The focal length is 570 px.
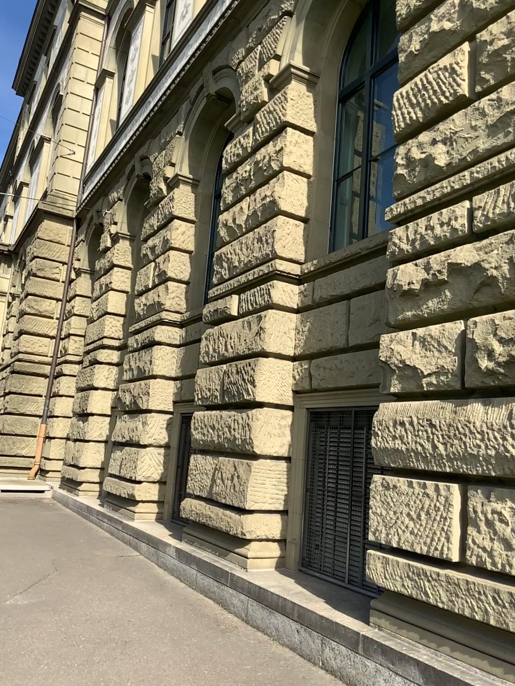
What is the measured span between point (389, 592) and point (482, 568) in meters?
0.77

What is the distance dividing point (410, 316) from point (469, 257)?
60cm

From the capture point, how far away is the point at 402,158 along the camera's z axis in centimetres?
443

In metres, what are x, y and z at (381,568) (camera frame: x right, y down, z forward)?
(0.82, 1.54, 3.78)

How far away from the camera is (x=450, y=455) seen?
11.4ft

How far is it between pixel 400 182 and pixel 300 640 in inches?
139

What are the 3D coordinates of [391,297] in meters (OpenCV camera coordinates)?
(1.00, -0.28, 4.23)

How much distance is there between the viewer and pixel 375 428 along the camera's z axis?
4086 millimetres

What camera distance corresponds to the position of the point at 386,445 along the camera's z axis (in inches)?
155

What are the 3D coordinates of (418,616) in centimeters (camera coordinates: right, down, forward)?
(100, 173, 352)

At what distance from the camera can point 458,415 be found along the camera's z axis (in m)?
3.47

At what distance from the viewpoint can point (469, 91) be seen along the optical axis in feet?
12.9

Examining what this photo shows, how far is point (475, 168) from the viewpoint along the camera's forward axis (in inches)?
148

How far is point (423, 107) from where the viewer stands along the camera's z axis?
14.2 ft

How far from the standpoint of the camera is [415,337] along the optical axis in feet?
12.8
